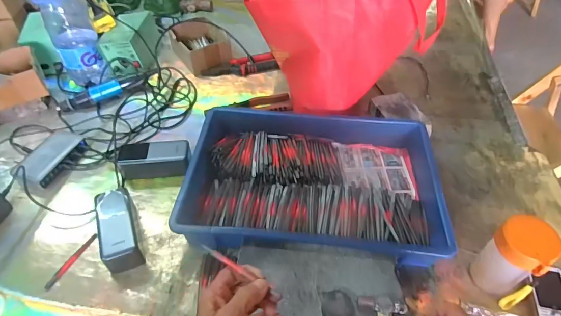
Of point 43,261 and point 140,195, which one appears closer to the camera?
point 43,261

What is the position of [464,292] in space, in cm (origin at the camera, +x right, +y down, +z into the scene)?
(28.3, 20.7, 53.7)

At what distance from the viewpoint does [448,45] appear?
1.003 m

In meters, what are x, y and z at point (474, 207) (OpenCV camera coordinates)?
(0.353, 0.090, 0.635)

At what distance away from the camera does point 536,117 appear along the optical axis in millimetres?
1130

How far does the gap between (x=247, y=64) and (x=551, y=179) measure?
69.8cm

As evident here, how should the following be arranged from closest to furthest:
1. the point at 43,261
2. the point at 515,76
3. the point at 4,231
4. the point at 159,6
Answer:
the point at 43,261 < the point at 4,231 < the point at 159,6 < the point at 515,76

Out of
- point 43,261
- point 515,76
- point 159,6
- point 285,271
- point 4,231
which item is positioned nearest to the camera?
point 285,271

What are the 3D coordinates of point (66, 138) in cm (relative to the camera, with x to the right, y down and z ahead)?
(-43.9, -3.9, 71.6)

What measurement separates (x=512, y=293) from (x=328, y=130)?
40.6 centimetres

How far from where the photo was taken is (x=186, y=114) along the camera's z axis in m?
0.795

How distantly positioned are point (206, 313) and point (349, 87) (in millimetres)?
515

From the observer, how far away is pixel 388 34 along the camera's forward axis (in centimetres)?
67.7

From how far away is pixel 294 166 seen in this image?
0.650 meters

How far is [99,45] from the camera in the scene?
2.744 feet

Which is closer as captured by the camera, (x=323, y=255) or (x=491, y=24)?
(x=323, y=255)

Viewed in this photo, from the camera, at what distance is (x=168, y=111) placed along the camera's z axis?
794 millimetres

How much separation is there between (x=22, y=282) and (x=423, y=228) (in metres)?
0.641

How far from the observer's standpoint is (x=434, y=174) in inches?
23.35

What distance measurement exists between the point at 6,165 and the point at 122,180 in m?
0.270

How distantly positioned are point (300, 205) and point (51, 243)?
412 mm

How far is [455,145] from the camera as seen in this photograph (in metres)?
0.734
